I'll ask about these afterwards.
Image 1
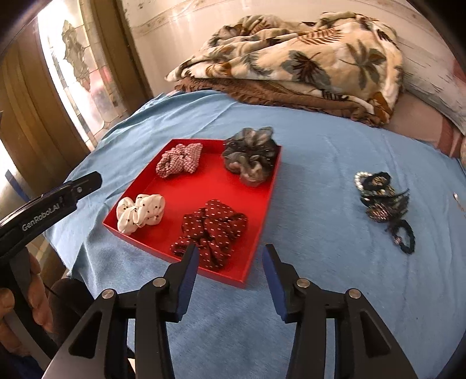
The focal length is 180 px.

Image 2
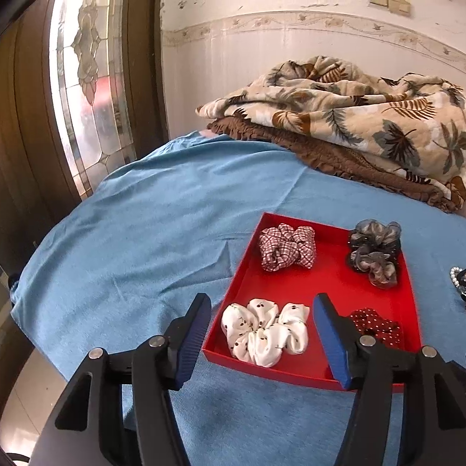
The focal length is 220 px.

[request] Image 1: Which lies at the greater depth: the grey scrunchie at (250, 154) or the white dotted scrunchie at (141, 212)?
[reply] the grey scrunchie
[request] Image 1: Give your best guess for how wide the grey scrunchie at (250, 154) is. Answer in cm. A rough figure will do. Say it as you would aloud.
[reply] ten centimetres
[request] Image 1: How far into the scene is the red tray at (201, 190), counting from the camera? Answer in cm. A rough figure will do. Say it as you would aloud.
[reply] thirty centimetres
